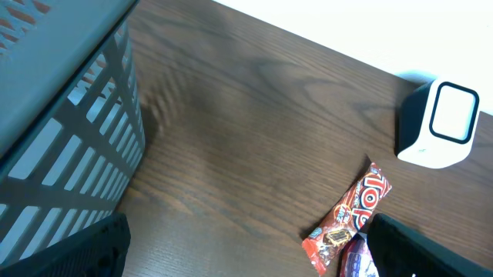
Q: Is 30 inches more than the distance from the fingertips to the red snack packet at (350, 214)?
(A) No (B) Yes
A: (B) Yes
Q: Is 8 inches more than the distance from the fingertips to the basket at (72, 135)?
(A) No (B) Yes
A: (B) Yes
